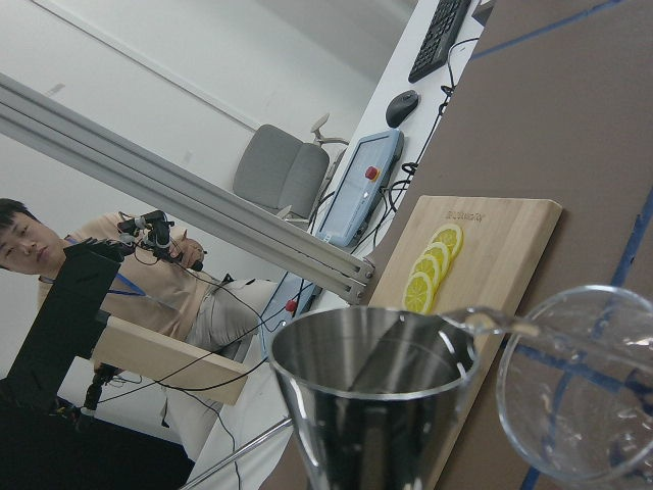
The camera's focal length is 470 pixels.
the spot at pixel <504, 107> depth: 611mm
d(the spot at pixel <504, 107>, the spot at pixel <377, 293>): 294mm
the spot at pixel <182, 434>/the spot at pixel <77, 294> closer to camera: The spot at pixel <77, 294>
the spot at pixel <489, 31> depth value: 744mm
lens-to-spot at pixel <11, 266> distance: 1403mm
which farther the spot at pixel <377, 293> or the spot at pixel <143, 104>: The spot at pixel <143, 104>
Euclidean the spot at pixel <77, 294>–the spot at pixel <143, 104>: 1516mm
